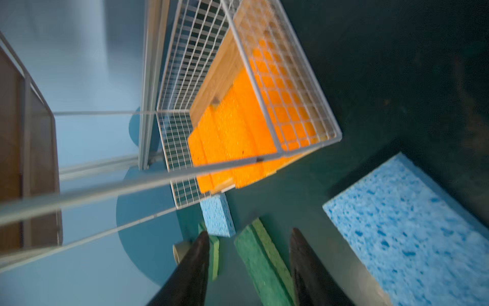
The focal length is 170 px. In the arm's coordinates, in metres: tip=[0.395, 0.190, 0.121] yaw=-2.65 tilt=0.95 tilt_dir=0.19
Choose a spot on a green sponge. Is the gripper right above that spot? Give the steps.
Green sponge: pixel (267, 270)
Going straight down, the gripper lands at: (341, 187)
Error right in the picture ≈ -0.070 m
Error up in the picture ≈ -0.135 m
Picture right, in the arm's axes = (cos(yaw), sin(yaw)) = (cos(-2.65), sin(-2.65)) = (-0.882, -0.472)
Picture up, in the arm's axes = (-sin(yaw), cos(yaw)) = (0.472, -0.882)
Move = error right × picture right + error up × picture up = -0.070 × (-0.882, -0.472) + (-0.135) × (0.472, -0.882) = (-0.002, 0.152) m
Target = tip + move = (0.395, 0.190) + (-0.002, 0.152) = (0.393, 0.342) m
Distance to move = √((-0.002)² + 0.152²) = 0.152 m
Lined up (within 0.02 m)? 0.152 ≥ 0.02, so no
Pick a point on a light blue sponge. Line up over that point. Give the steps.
Light blue sponge: pixel (416, 239)
Going straight down, the gripper lands at: (341, 187)
Error right in the picture ≈ 0.055 m
Error up in the picture ≈ -0.010 m
Picture right, in the arm's axes = (cos(yaw), sin(yaw)) = (cos(-2.65), sin(-2.65)) = (-0.882, -0.472)
Picture up, in the arm's axes = (-sin(yaw), cos(yaw)) = (0.472, -0.882)
Move = error right × picture right + error up × picture up = 0.055 × (-0.882, -0.472) + (-0.010) × (0.472, -0.882) = (-0.053, -0.017) m
Target = tip + move = (0.395, 0.190) + (-0.053, -0.017) = (0.342, 0.173) m
Distance to move = √((-0.053)² + (-0.017)²) = 0.056 m
Already lined up (within 0.02 m)? 0.056 ≥ 0.02, so no
